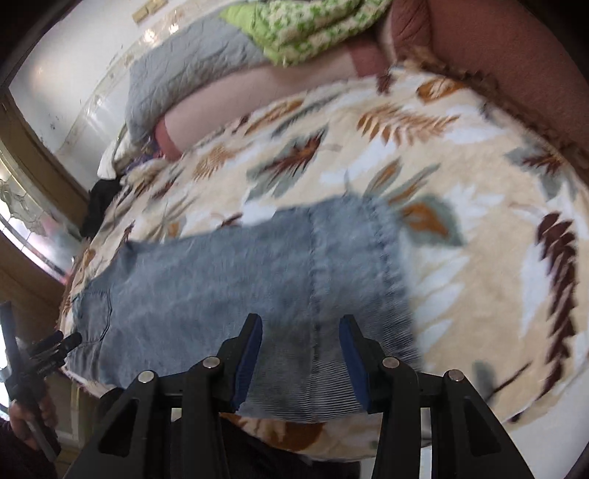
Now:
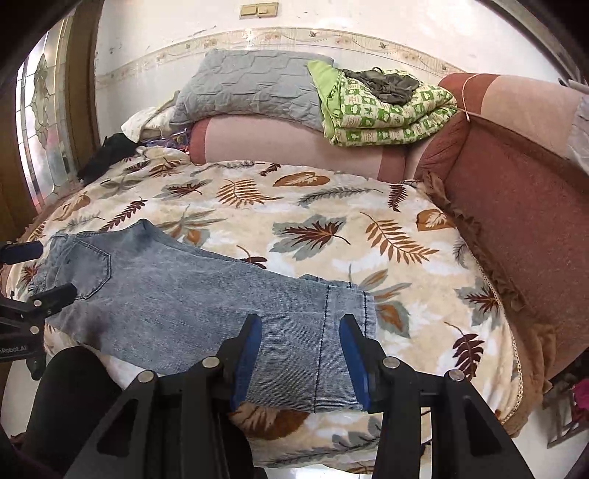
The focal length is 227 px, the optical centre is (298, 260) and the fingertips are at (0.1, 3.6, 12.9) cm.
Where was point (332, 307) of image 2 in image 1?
[321, 238]
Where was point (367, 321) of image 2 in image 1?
[382, 239]
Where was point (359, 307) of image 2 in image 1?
[363, 223]
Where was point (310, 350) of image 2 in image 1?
[299, 320]
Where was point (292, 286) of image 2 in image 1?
[259, 234]
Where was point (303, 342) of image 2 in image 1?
[286, 308]
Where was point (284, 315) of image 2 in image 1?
[254, 277]
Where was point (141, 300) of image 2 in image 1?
[132, 320]
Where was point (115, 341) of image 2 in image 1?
[125, 371]
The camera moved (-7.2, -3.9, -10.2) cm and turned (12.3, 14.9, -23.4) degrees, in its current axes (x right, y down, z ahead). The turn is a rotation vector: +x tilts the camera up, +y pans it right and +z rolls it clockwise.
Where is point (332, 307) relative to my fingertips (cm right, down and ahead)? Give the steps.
Same point in image 1: (321, 238)
Lens distortion: small
With the camera's turn undone = (321, 238) rotated by (-12.3, -14.9, 23.4) degrees = (260, 285)
Parallax in x = 260 - 332 = -72 px
Pixels from centre = 260 - 298 = -38 px
Depth = (focal length * move right - pixels from centre * move ahead) / parallax = (227 * (-7.2) - (-38) * (-10.2)) / (-72) = (-1634.4 - 387.6) / (-72) = -2022 / (-72) = 28.1 cm
Right of the camera = (x - centre x) * depth / focal length = (332 - 298) * 28.1 / 227 = 4.2 cm
Down from the camera = (y - centre y) * depth / focal length = (307 - 260) * 28.1 / 227 = 5.8 cm
From the fingertips = (right, down, depth) - fingertips = (4.2, 5.8, 28.1) - (0.1, 3.6, 12.9) = (4.1, 2.2, 15.2) cm
Would closing now pinch that exact spot? no
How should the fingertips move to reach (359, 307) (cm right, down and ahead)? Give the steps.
Same point in image 1: (363, 223)
Lens distortion: small
With the camera's turn undone = (363, 223) rotated by (-12.3, -14.9, 23.4) degrees = (303, 287)
Parallax in x = 303 - 359 = -56 px
Pixels from centre = 303 - 298 = 5 px
Depth = (focal length * move right - pixels from centre * move ahead) / parallax = (227 * (-7.2) - 5 * (-10.2)) / (-56) = (-1634.4 - (-51)) / (-56) = -1583.4 / (-56) = 28.3 cm
Right of the camera ~ 7.9 cm
Down from the camera ~ 6.1 cm
From the fingertips = (right, down, depth) - fingertips = (7.9, 6.1, 28.3) - (0.1, 3.6, 12.9) = (7.8, 2.5, 15.4) cm
Would closing now pinch that exact spot? no
